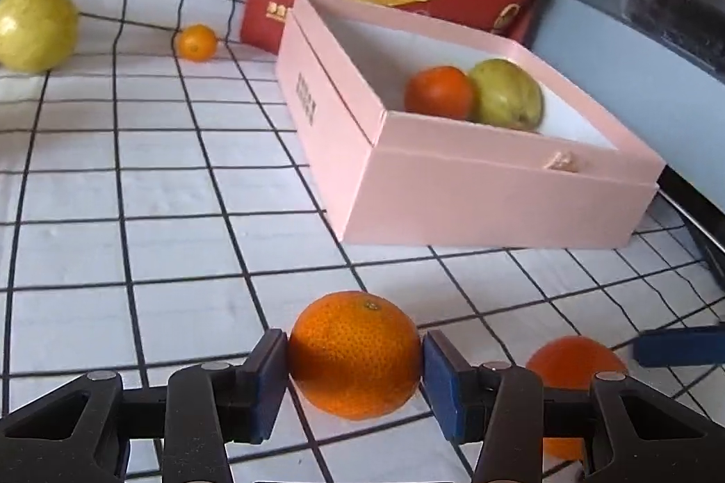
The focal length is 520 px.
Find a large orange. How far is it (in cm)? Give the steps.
Position in the image: (355, 356)
Endpoints: (355, 291), (355, 420)
Apparent size = 420 − 291 = 129 px
True size ≈ 3.6 cm
Depth = focal length × true size ÷ apparent size = 520 × 3.6 ÷ 129 = 14.5 cm
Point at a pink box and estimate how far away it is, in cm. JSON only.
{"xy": [397, 177], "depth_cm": 22.5}
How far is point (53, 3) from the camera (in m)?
0.28
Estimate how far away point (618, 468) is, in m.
0.06
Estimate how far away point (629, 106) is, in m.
0.39
